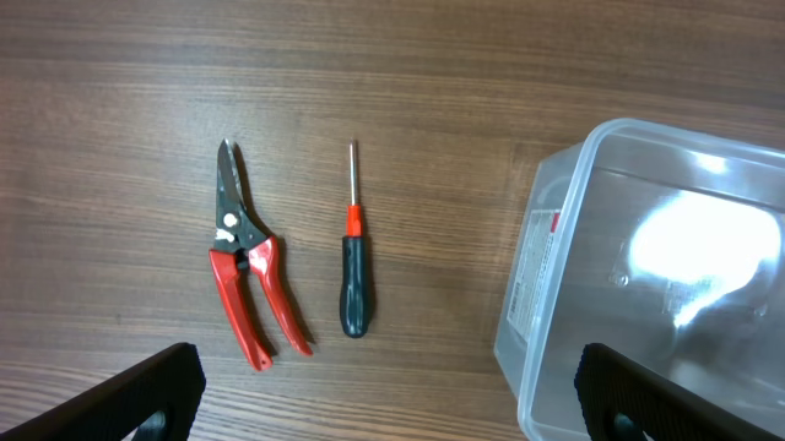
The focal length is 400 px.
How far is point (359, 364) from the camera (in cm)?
31.4
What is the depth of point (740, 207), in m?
0.31
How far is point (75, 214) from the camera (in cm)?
30.4
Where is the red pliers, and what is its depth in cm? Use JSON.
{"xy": [243, 250], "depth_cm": 29.8}
